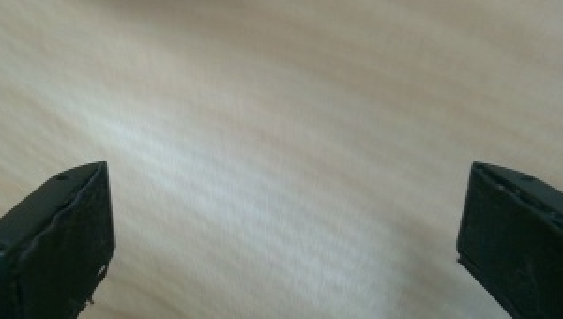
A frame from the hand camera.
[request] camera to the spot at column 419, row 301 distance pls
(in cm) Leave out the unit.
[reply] 11.2
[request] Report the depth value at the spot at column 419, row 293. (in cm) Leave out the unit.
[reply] 11.3
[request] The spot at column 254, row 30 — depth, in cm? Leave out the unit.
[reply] 15.3
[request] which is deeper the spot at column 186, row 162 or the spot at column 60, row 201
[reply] spot at column 186, row 162
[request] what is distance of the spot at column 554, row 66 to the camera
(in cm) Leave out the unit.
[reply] 14.4
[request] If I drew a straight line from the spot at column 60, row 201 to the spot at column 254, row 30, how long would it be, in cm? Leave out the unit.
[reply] 10.4
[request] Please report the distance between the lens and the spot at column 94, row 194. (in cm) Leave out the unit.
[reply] 8.2
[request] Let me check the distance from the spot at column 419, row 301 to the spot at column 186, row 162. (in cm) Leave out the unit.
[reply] 8.0
